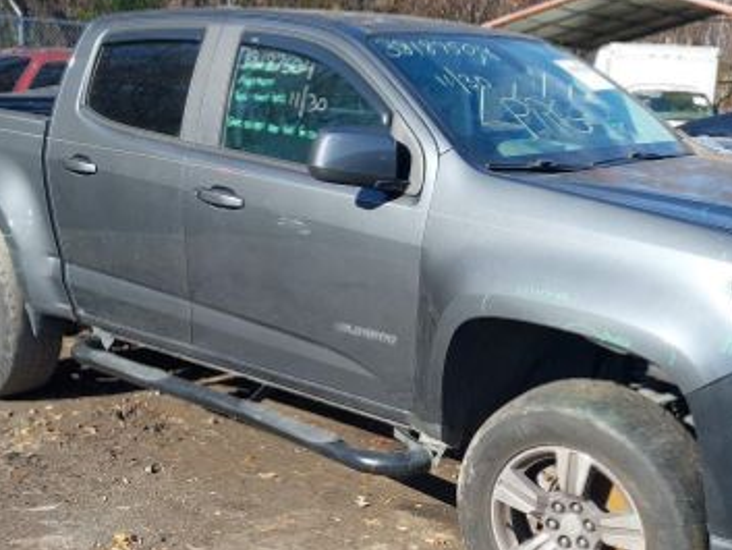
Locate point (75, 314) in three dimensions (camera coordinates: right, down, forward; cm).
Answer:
(-132, 18, 523)

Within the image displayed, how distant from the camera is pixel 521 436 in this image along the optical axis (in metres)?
3.58

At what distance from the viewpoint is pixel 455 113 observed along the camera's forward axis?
13.1 feet

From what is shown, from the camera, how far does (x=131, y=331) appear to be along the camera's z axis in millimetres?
4991

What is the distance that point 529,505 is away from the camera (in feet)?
11.8

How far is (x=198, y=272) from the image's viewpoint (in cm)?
456

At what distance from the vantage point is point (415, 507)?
4653 millimetres

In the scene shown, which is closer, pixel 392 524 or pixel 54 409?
pixel 392 524

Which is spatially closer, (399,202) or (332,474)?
(399,202)

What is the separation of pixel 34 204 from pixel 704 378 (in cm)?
335

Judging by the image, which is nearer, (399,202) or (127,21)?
(399,202)

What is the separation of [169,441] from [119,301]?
2.60ft

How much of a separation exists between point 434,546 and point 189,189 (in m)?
1.70

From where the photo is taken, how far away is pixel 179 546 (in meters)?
4.22

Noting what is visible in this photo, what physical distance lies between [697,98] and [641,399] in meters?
19.0

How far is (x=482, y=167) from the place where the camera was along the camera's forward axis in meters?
3.76

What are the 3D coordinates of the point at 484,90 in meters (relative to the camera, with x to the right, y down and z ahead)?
(0.45, -0.69, 4.23)

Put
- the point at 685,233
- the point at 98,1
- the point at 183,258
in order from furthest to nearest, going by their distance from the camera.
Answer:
1. the point at 98,1
2. the point at 183,258
3. the point at 685,233

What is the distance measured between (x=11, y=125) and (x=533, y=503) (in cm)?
318

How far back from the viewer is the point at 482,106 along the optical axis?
413cm

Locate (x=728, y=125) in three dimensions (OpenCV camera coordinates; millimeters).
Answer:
(3631, -1496, 11072)

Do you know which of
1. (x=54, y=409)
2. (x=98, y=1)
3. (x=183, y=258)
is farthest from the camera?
(x=98, y=1)

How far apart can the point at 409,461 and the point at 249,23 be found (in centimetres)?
189
